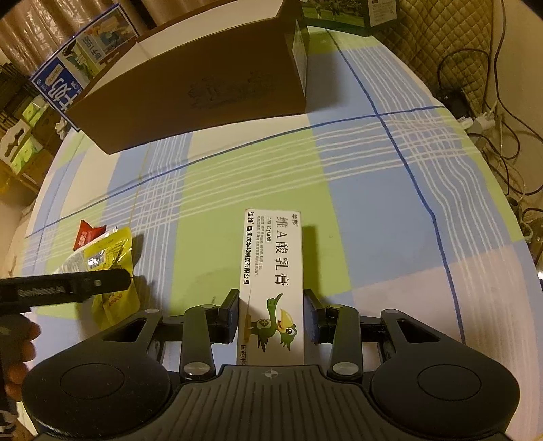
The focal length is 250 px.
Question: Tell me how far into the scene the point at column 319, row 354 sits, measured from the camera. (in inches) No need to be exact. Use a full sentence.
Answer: The depth of the point at column 319, row 354 is 6 inches.

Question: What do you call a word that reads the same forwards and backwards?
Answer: A palindrome

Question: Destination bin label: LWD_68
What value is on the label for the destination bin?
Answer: The destination bin label reads LWD_68.

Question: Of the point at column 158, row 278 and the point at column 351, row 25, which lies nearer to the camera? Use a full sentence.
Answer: Depth-wise, of the point at column 158, row 278 and the point at column 351, row 25, the nearer is the point at column 158, row 278.

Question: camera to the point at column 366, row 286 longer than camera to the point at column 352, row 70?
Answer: no

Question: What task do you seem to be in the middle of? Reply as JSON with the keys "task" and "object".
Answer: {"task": "reaching for or lining up with an item on the table, perhaps to grasp it", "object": "slim white box with dark lettering and a green and yellow picture"}

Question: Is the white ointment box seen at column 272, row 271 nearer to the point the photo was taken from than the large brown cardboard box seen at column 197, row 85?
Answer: yes

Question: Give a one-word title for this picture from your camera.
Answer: Tabletop

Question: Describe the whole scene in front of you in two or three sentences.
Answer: A slim white box with dark lettering and a green and yellow picture lies on a table covered with a striped cloth in blue, green and yellow, right ahead of two black gripper fingers. A large brown box stands toward the back, with a yellow packet and a small red item off to the left. Dark cables hang down on the right, beside a quilted yellowish surface.

